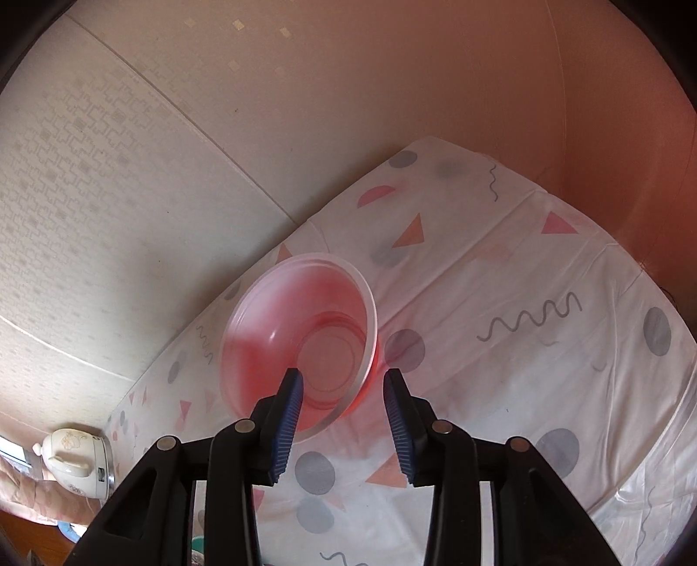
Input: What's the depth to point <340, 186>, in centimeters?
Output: The depth is 31.7 cm.
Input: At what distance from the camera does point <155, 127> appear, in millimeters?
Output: Its depth is about 170 mm.
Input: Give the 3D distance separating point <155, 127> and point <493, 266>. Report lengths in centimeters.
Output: The distance is about 31.7 cm.
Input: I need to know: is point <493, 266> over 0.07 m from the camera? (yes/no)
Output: yes
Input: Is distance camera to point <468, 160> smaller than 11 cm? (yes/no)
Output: no
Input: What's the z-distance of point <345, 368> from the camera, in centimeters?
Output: Approximately 18.0 cm.
